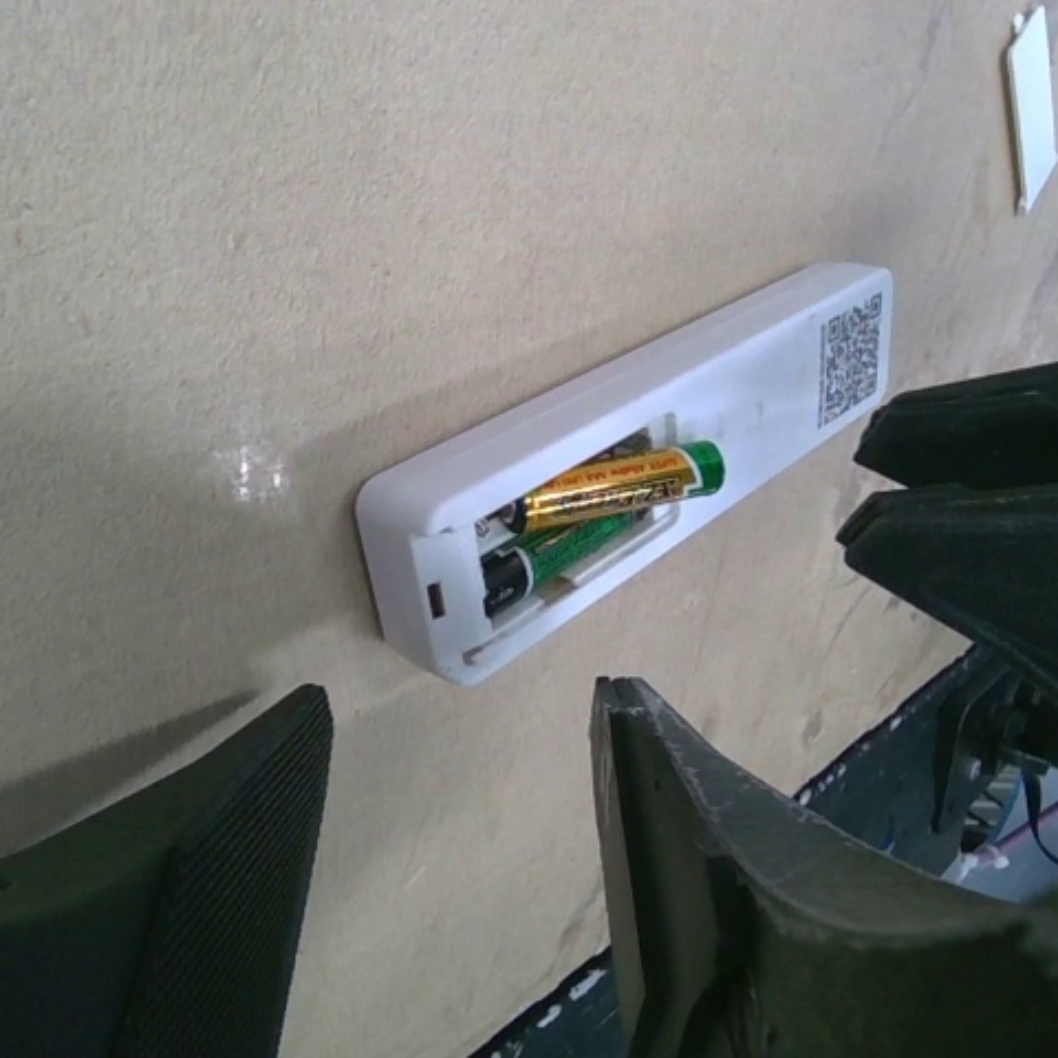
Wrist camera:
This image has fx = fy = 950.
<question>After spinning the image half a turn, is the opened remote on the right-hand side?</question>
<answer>No.</answer>
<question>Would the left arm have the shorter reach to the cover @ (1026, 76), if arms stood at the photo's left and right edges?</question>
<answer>No.</answer>
